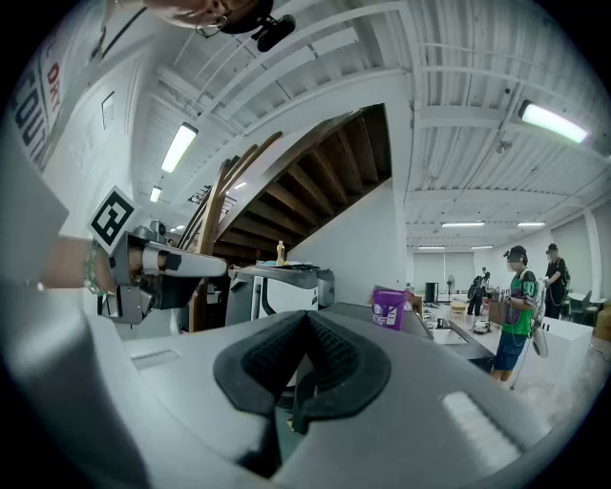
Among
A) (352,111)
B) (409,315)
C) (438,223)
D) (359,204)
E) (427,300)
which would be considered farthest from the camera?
(427,300)

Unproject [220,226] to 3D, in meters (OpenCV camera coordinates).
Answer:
(-1.011, -0.156, 1.516)

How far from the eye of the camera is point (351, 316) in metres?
0.747

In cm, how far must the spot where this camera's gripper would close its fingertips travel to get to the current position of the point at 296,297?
87.5

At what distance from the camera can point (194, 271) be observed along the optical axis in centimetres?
12.4

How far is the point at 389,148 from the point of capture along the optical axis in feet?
4.743

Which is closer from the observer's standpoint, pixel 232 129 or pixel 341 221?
pixel 232 129

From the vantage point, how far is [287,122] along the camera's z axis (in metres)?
1.121

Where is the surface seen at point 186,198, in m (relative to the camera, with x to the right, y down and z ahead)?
(-2.977, -1.040, 2.867)

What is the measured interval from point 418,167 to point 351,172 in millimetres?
1140

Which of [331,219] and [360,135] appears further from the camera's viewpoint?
[331,219]

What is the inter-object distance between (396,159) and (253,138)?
1634mm

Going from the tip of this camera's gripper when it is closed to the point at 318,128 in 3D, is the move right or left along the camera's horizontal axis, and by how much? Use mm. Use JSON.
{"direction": "right", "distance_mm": 103}

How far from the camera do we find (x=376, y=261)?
1824 mm

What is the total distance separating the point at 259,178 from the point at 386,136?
1.459 metres

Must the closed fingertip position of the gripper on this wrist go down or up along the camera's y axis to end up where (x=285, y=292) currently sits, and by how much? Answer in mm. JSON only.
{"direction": "down", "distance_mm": 290}

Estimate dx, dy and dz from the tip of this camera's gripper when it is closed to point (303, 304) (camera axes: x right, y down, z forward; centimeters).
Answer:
(-2.2, 38.4, 82.8)

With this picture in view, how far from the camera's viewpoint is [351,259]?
1.973 metres

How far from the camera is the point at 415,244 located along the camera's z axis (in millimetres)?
4399

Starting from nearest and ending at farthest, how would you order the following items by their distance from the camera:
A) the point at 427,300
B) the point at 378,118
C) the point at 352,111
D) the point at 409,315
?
the point at 409,315 → the point at 352,111 → the point at 378,118 → the point at 427,300

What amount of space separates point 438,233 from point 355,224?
3.433 meters

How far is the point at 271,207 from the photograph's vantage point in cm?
164.8

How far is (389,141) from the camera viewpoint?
120.1cm

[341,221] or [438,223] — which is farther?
[438,223]

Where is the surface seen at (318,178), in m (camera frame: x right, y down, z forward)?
(0.124, -0.699, 1.538)

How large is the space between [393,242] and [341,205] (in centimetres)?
93.9

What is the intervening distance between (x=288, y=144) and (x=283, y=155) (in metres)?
0.234
